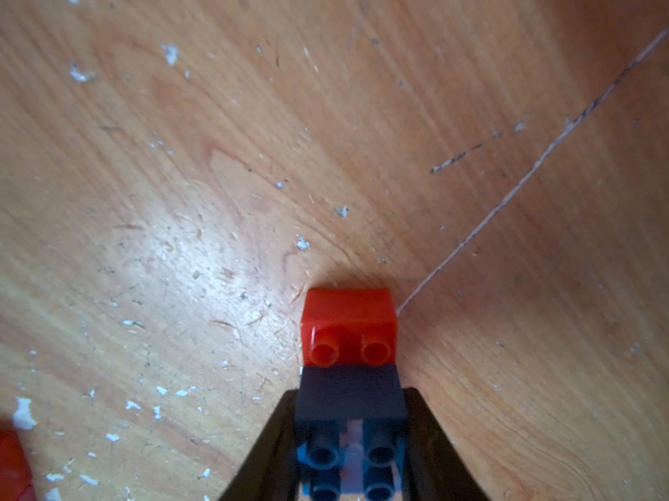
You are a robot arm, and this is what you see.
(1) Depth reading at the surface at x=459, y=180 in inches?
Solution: 3.6
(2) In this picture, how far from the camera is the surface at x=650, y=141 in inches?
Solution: 3.3
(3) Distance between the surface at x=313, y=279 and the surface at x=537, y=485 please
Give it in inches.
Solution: 6.5
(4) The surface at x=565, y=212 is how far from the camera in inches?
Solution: 3.7
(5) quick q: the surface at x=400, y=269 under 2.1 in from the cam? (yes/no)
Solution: no
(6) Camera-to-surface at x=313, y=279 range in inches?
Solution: 4.2
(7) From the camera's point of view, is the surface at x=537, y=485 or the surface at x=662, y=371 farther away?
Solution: surface at x=537, y=485
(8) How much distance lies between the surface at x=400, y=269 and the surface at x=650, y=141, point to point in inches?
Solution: 3.5
